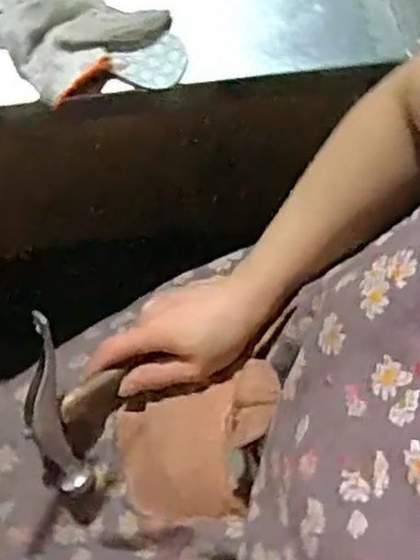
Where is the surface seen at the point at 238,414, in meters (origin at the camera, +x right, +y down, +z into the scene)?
(0.019, 0.090, 0.524)

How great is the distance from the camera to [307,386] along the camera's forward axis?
416mm

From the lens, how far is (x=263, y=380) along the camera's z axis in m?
0.52

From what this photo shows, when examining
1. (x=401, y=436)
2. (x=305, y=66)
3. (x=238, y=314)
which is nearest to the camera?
(x=401, y=436)

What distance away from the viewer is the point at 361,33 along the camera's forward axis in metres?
0.62

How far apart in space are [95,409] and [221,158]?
0.755ft

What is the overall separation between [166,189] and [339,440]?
33.2 centimetres

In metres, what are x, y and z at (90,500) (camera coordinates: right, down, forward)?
(-0.092, 0.168, 0.603)

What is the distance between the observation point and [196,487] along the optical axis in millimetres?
575

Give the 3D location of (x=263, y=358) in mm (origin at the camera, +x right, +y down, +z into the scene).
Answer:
(37, 53, 526)

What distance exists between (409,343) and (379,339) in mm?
20

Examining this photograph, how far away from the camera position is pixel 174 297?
58.0 cm

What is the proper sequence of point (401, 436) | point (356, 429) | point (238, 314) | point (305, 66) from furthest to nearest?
point (305, 66) > point (238, 314) > point (356, 429) > point (401, 436)

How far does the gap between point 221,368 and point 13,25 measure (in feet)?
1.05

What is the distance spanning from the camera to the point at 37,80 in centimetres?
58.3

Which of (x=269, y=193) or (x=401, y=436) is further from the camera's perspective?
(x=269, y=193)

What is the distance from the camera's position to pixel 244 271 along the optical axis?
0.57 meters

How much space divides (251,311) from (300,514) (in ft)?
0.61

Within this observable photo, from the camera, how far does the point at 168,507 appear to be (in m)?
0.58

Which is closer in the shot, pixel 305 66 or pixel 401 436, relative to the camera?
pixel 401 436

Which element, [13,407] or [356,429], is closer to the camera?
[356,429]

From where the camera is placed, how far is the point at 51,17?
22.47 inches

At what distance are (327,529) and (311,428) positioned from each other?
5.2 cm
